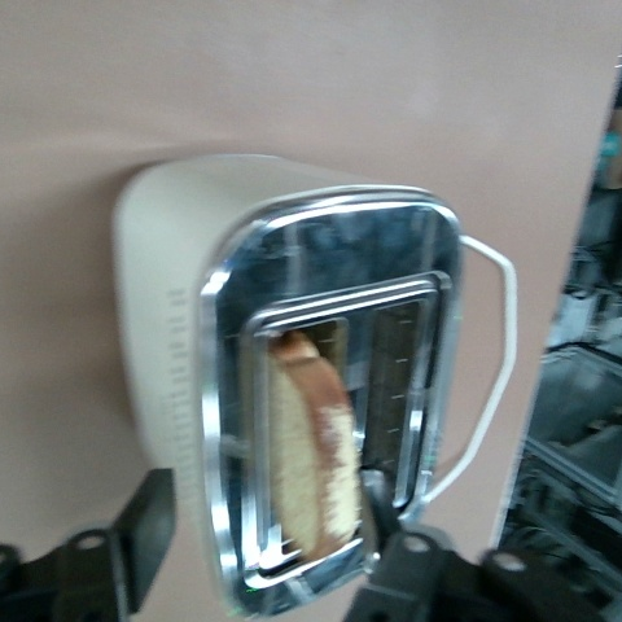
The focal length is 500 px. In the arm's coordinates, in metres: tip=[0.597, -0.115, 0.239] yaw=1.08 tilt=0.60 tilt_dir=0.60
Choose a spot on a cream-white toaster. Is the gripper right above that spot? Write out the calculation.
Cream-white toaster: at (161, 298)
Where the gripper would land: (189, 395)
Gap right in the picture ≈ 0.006 m (measured parallel to the ground, though from here the point appears left of the landing spot)
Gap up in the picture ≈ 0.029 m
Picture right, in the arm's axes = (cos(yaw), sin(yaw)) = (cos(1.08), sin(1.08)) = (0.471, 0.882)
Picture up, in the arm's axes = (-sin(yaw), cos(yaw)) = (-0.882, 0.471)
Move = gap right · picture right + gap up · picture up = 0.006 · (0.471, 0.882) + 0.029 · (-0.882, 0.471) = (-0.023, 0.019) m
New position = tip + move = (0.597, -0.115) + (-0.023, 0.019) = (0.574, -0.096) m
Length of the move = √((-0.023)² + 0.019²) = 0.030 m
Lined up (within 0.02 m)? 0.030 ≥ 0.02, so no
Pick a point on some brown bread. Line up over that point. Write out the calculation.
Brown bread: at (310, 447)
Where the gripper would land: (189, 395)
Gap right in the picture ≈ 0.038 m
Gap up in the picture ≈ -0.017 m
Picture right, in the arm's axes = (cos(yaw), sin(yaw)) = (cos(1.08), sin(1.08)) = (0.471, 0.882)
Picture up, in the arm's axes = (-sin(yaw), cos(yaw)) = (-0.882, 0.471)
Move = gap right · picture right + gap up · picture up = 0.038 · (0.471, 0.882) + (-0.017) · (-0.882, 0.471) = (0.033, 0.026) m
New position = tip + move = (0.597, -0.115) + (0.033, 0.026) = (0.630, -0.089) m
Length of the move = √(0.033² + 0.026²) = 0.042 m
Lined up already (within 0.02 m)? 0.042 ≥ 0.02, so no
